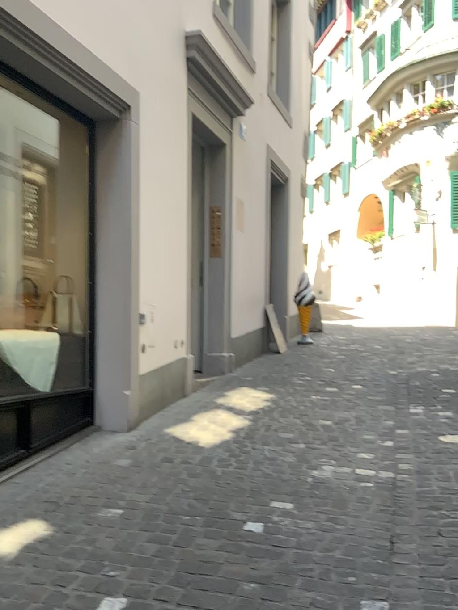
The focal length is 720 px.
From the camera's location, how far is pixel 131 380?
4.79 metres

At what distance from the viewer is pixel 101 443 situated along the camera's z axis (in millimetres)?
4315

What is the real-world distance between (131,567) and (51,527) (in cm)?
55

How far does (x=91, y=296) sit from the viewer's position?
4997mm

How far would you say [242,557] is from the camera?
2.76 meters

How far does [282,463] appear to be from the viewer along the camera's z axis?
3974mm

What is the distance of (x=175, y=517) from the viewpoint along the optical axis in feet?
10.4

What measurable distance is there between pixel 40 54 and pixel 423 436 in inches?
123

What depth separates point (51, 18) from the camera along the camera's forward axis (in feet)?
12.2

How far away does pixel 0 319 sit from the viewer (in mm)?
4637

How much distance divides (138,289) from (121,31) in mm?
1671

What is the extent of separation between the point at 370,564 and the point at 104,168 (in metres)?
3.23

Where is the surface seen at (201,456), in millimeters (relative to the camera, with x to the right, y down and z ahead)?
(-155, 879, 4090)

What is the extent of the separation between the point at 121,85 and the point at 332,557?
3.24m

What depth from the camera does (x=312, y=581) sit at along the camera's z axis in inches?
101

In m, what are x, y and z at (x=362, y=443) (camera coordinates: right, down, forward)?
(0.82, 0.85, 4.36)

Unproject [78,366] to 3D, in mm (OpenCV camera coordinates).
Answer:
(-1034, 422, 4873)
